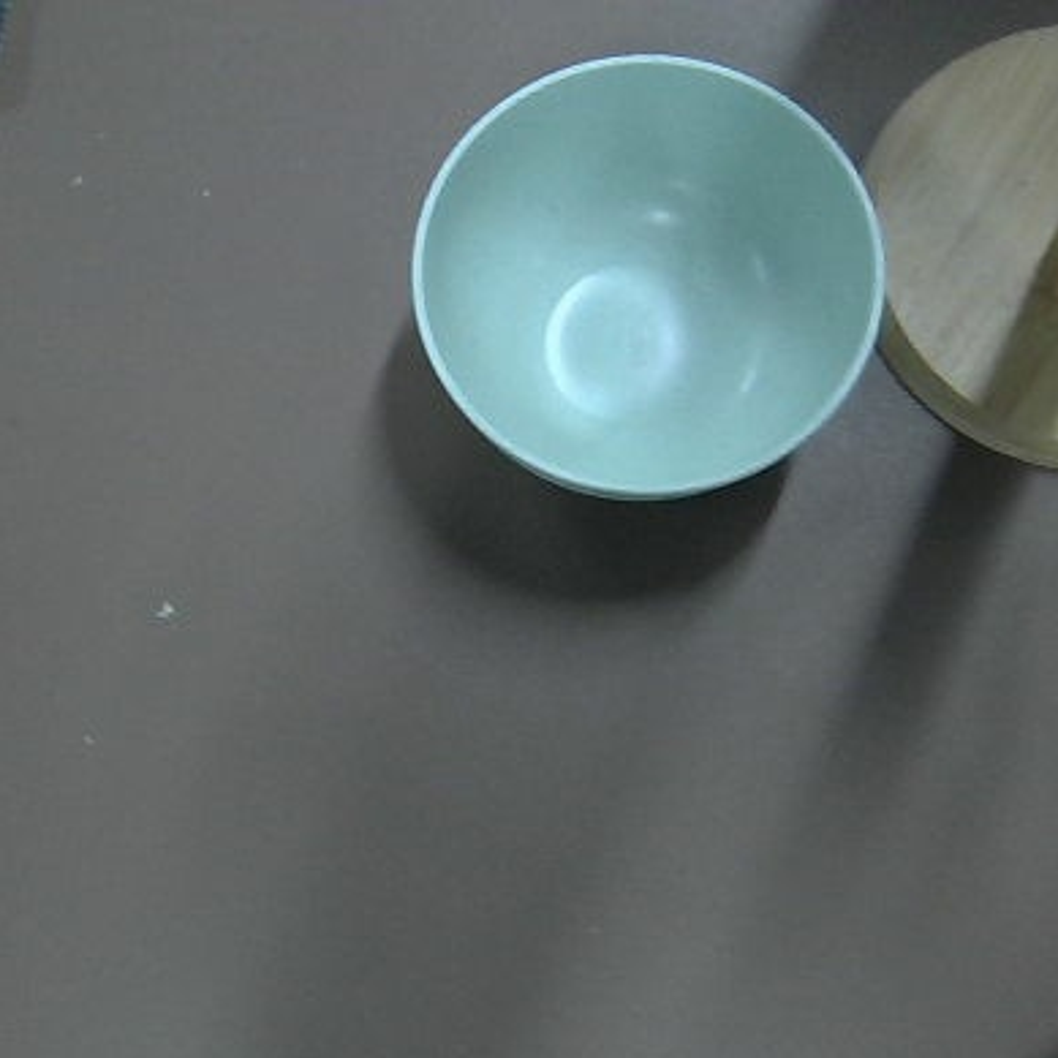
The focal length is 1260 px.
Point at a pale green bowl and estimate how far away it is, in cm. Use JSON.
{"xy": [651, 251], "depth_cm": 40.8}
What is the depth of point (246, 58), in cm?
44.4
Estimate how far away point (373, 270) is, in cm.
42.7
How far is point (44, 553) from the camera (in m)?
0.419
